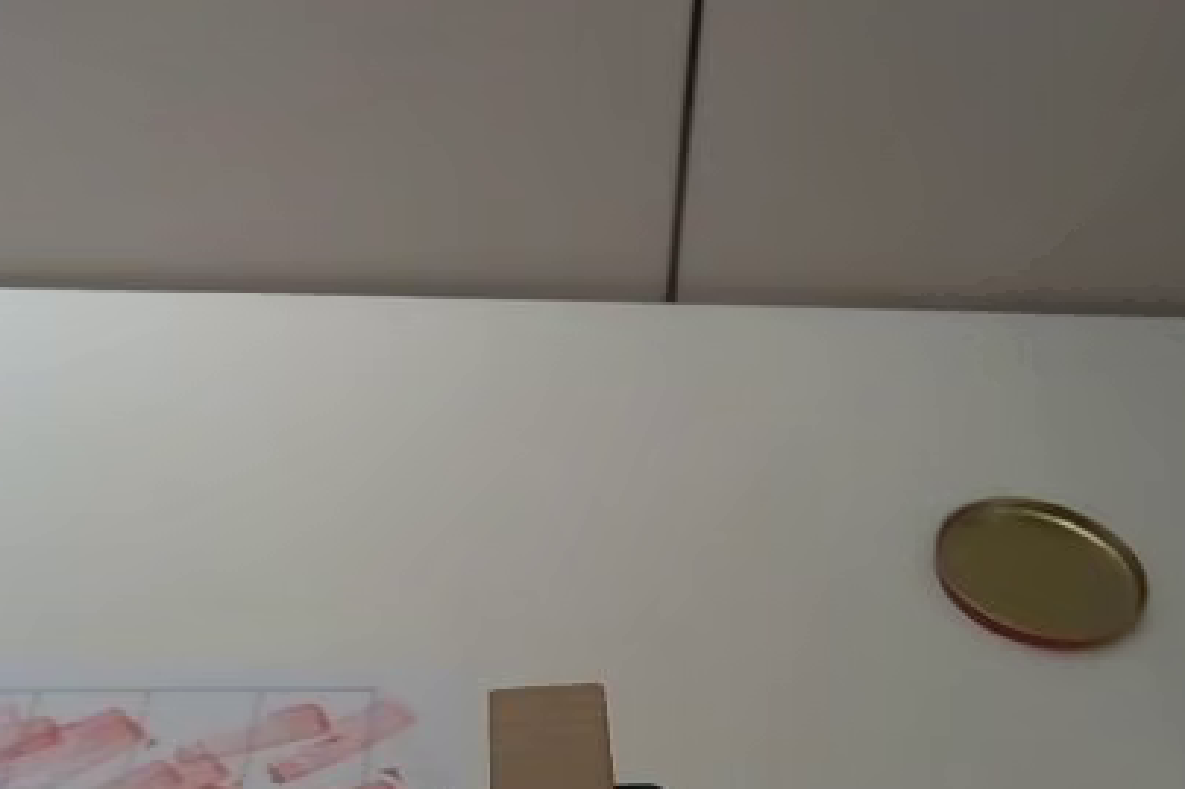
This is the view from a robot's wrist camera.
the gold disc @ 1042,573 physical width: 68 mm
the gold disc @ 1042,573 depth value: 378 mm
